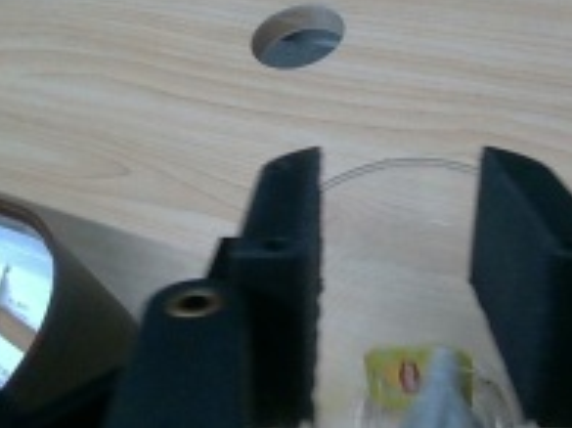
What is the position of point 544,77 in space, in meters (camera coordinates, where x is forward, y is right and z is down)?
(0.271, 0.114, -0.060)

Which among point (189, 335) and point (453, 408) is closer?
point (189, 335)

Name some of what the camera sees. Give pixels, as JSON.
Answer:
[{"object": "yellow tag", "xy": [388, 376]}]

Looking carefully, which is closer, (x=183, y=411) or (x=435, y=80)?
(x=183, y=411)

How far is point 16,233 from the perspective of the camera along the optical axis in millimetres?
232

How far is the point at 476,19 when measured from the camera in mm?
303

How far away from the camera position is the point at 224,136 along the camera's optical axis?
300 mm

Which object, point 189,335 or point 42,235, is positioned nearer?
point 189,335

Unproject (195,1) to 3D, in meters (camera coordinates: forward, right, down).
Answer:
(0.369, -0.052, -0.124)

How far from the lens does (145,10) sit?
377 millimetres

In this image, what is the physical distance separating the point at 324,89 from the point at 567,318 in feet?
0.78

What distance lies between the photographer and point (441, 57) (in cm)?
29.3

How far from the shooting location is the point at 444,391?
153 millimetres

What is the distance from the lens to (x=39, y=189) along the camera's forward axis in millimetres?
311

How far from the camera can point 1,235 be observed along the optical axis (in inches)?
9.34

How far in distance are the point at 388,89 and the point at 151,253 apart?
128 mm

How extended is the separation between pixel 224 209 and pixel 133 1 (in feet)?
0.59

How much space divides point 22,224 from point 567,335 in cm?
18.9
